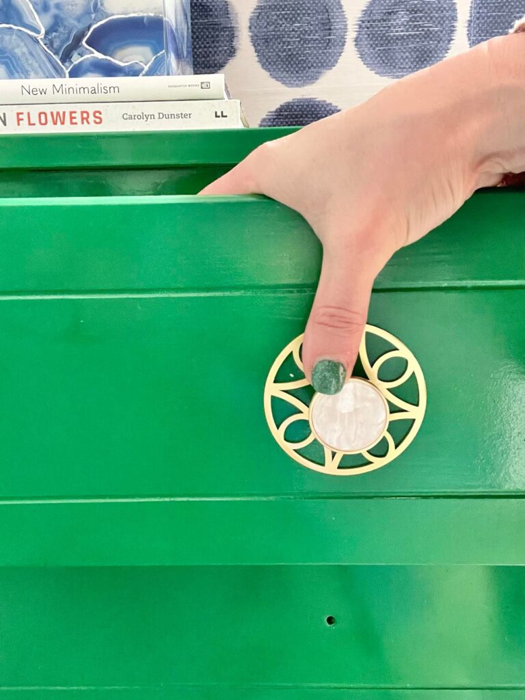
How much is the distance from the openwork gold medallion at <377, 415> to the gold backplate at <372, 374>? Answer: about 1.6 centimeters
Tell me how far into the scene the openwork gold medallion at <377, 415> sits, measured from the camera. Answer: about 30.1 centimeters
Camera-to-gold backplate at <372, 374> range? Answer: about 30.2 centimeters
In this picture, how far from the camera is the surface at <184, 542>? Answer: about 32.9 centimeters
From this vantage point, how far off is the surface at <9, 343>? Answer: about 31.1 centimeters
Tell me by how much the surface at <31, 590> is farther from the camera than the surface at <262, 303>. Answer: about 6.5 centimeters
